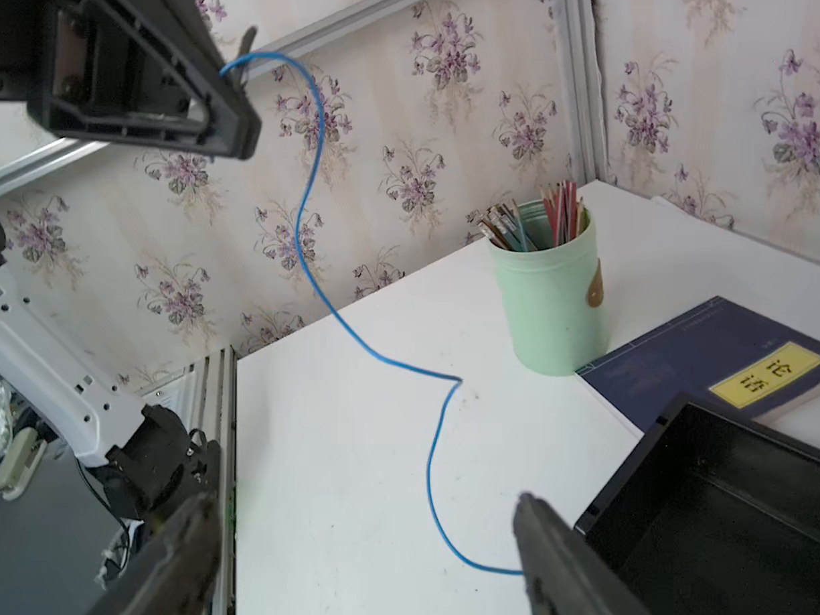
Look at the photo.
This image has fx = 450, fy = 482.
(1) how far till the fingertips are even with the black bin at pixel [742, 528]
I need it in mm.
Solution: 158
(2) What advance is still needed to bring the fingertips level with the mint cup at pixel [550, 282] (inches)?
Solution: 13.0
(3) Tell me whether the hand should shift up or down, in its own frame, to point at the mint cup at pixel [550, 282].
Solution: down
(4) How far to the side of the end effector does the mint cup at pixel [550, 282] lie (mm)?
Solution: 189 right
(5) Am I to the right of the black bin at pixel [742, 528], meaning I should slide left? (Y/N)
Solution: N
